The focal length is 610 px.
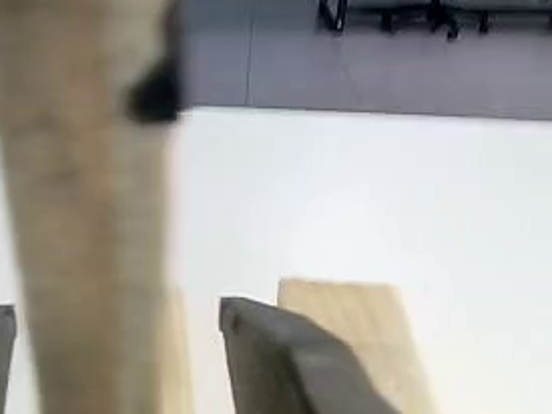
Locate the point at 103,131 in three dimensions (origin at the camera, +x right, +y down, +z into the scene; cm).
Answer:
(-1.3, -0.6, 4.5)

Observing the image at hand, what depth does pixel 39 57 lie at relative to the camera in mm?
41

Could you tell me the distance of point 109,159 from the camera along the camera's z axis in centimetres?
4.6

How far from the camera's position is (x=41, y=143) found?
0.045 metres

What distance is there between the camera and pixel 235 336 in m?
0.093

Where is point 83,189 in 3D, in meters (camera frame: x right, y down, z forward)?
(-0.016, -0.001, 0.048)

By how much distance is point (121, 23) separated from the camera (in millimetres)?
41

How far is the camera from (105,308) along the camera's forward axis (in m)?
0.057

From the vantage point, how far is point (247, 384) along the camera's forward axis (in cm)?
8.8

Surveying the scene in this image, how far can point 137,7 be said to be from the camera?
0.041 meters

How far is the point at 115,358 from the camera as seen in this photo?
6.0cm
